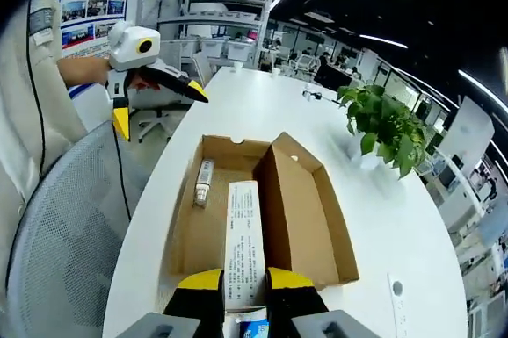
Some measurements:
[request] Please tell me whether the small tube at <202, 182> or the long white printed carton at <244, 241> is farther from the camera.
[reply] the small tube
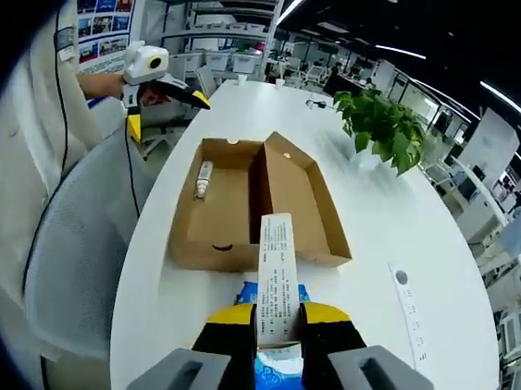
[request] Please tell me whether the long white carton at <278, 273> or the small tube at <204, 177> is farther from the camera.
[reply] the small tube
